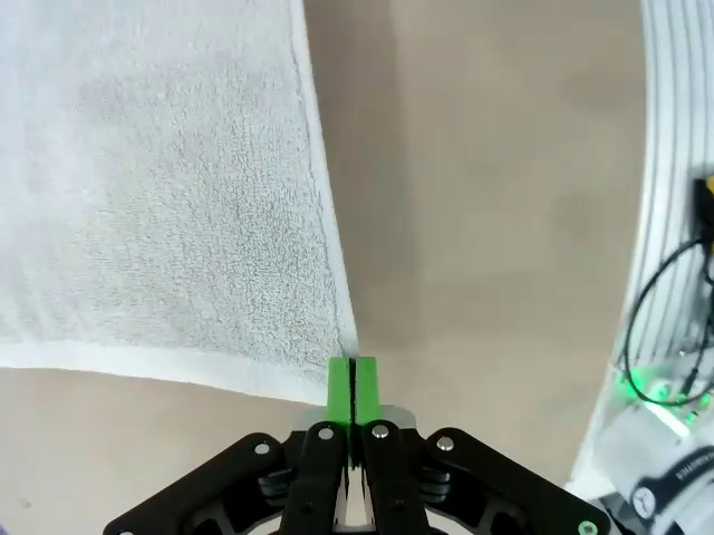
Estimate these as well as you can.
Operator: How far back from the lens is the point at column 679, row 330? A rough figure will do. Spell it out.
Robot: Three hundred eighty-one millimetres.
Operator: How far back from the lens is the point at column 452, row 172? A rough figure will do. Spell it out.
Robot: One hundred seventy-six millimetres.
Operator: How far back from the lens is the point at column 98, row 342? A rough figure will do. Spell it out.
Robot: One hundred eighty-three millimetres.
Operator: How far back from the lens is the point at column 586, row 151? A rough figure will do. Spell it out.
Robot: One hundred seventy-four millimetres.
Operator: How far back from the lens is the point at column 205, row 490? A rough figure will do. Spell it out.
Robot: Eighty-one millimetres.
